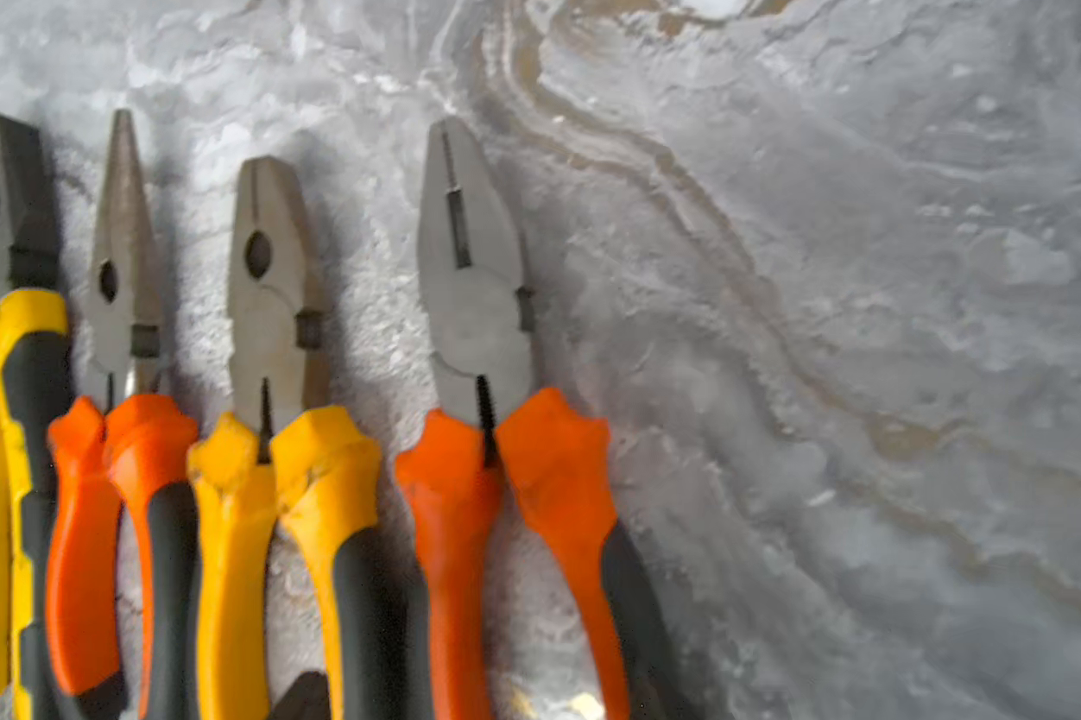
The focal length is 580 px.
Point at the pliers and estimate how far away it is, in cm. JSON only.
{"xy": [116, 454], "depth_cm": 14.8}
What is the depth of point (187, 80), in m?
0.17
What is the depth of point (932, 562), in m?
0.10
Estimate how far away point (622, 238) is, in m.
0.12
